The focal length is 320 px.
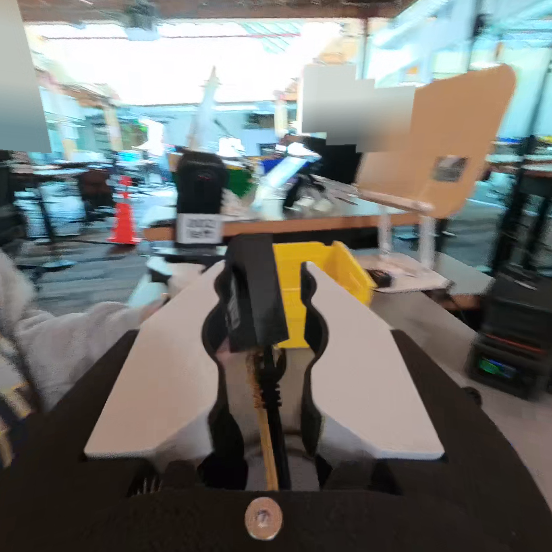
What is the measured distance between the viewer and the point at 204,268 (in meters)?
0.241

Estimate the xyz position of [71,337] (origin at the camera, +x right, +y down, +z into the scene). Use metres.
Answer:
(-0.221, 0.068, 0.339)

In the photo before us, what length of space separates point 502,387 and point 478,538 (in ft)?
1.360

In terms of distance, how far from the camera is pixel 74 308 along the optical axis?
7.121ft

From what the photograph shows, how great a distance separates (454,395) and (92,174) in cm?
469.4

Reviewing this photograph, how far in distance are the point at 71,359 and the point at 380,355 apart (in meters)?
0.353

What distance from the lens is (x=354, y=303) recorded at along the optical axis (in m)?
0.106

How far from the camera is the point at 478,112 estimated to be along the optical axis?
0.543 metres

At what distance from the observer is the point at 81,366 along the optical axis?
332 millimetres

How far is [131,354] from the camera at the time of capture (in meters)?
0.084

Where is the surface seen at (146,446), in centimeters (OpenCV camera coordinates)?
(-2.6, 3.4, 6.2)

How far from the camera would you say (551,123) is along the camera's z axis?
4086 millimetres

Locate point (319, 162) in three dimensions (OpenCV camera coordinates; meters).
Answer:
(0.262, -0.690, 2.068)

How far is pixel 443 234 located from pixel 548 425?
64.0cm

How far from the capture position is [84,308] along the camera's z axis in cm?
216.7

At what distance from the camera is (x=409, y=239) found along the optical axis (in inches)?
132.43

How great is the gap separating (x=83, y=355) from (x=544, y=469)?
45.7 cm
